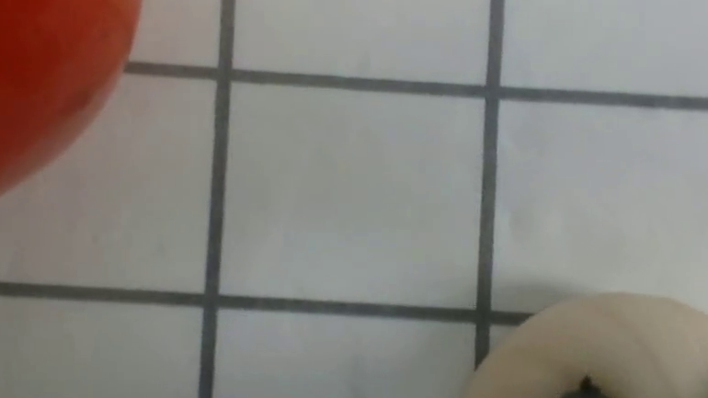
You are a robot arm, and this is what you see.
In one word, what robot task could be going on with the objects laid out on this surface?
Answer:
Picking
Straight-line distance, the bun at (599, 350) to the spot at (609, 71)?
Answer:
Around 5.6 cm.
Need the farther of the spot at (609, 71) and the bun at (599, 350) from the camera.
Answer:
The spot at (609, 71).
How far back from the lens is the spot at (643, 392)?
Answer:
Around 11.9 cm.
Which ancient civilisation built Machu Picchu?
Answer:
The Inca
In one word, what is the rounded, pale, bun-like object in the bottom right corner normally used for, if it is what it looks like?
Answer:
Eating
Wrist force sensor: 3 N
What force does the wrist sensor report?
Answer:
3 N
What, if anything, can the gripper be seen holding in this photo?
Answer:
Nothing visible
